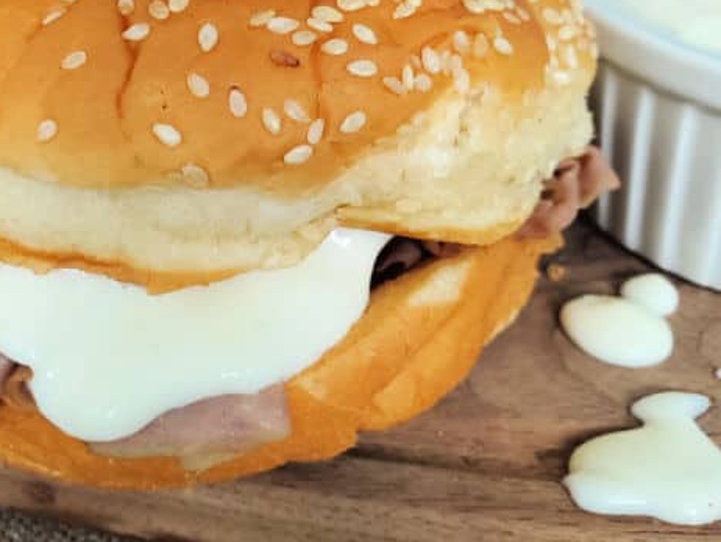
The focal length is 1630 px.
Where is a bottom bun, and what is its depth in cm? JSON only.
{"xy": [330, 392], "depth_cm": 24.2}
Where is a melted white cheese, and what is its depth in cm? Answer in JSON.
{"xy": [170, 335], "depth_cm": 24.1}
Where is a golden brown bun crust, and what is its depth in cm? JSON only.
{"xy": [202, 30], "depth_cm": 23.7}
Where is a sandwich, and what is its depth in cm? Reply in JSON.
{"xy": [194, 172], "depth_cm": 22.8}
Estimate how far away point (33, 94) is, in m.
0.234
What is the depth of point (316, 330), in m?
0.243
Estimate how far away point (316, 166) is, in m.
0.230
